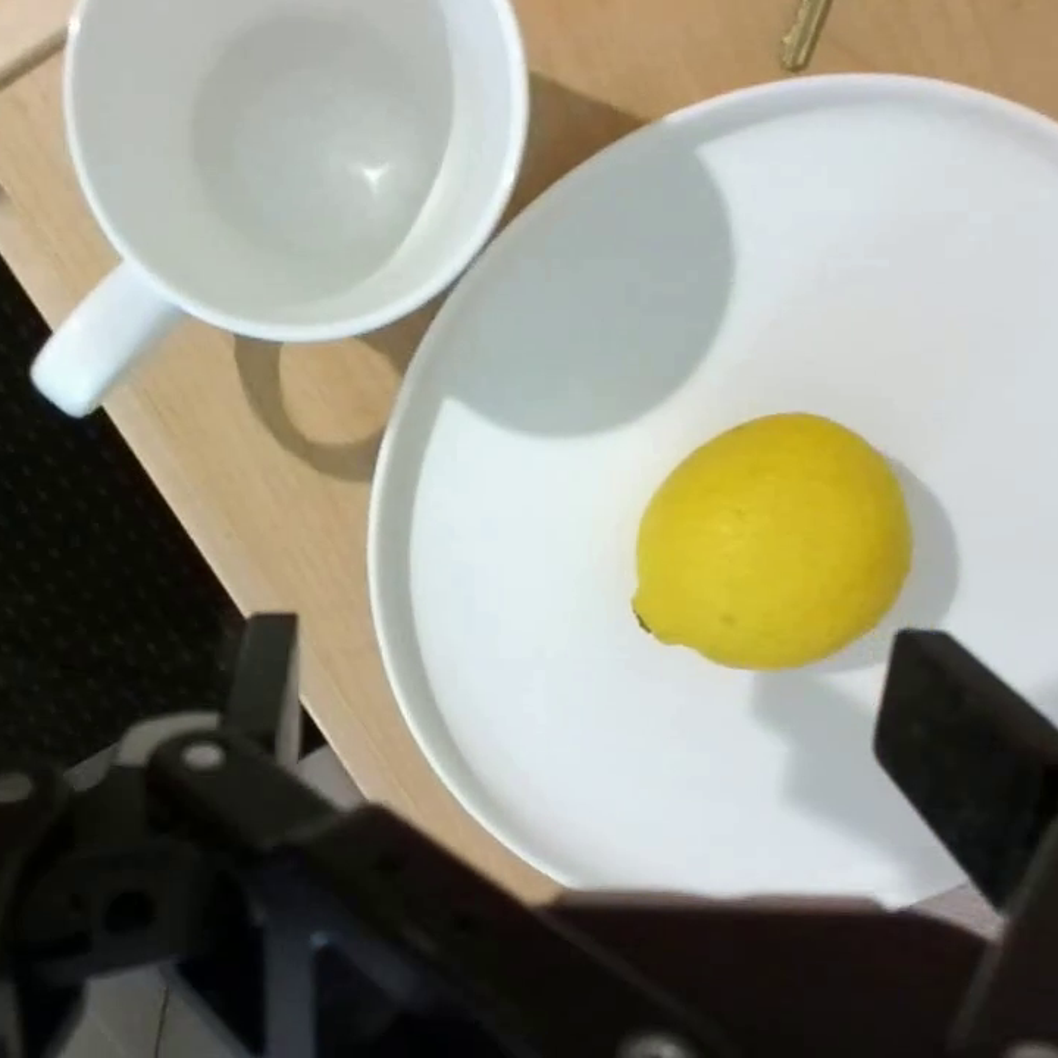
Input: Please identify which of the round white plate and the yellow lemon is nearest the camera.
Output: The yellow lemon
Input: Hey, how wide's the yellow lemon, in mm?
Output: 70 mm
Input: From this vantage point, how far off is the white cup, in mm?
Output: 303 mm
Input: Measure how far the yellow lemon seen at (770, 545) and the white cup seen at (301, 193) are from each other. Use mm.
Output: 160 mm
